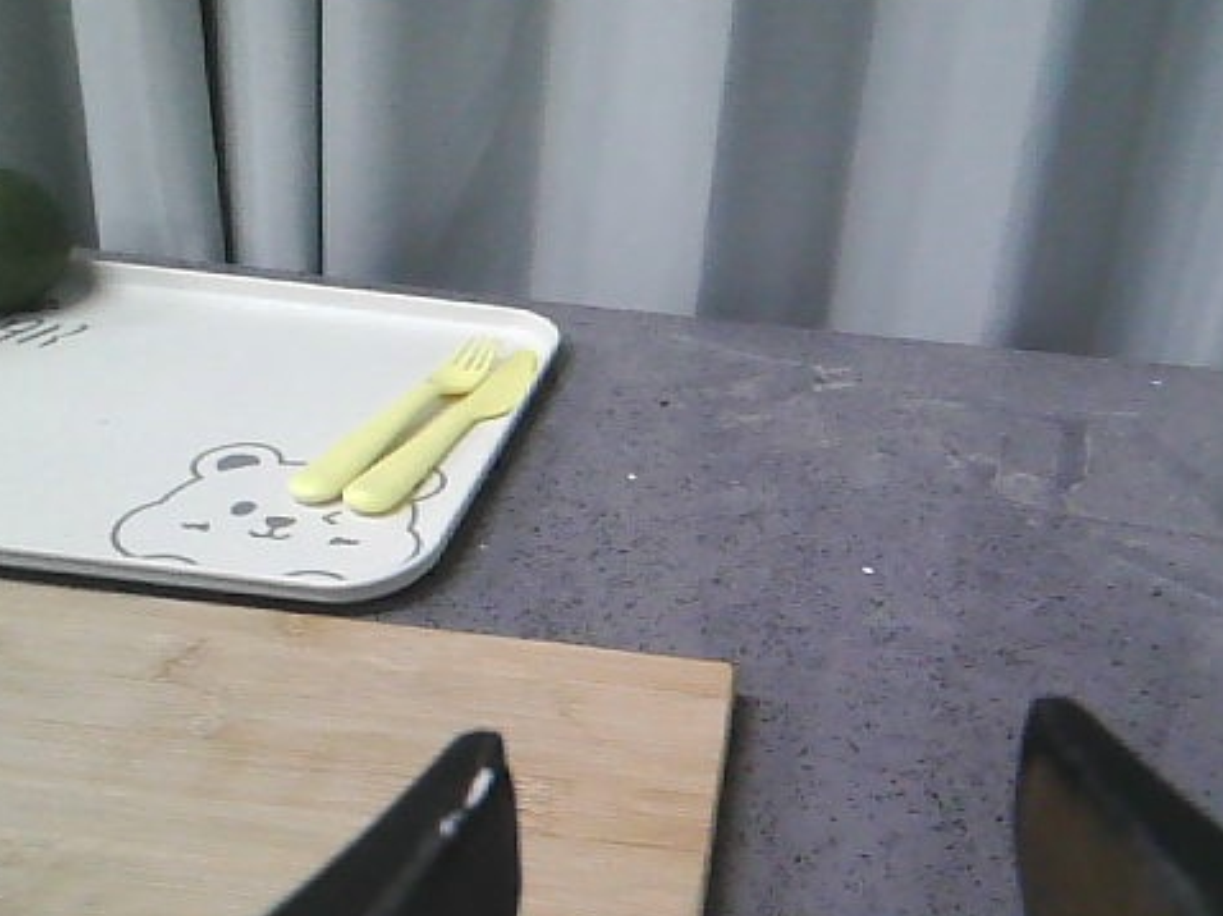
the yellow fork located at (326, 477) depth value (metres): 0.515
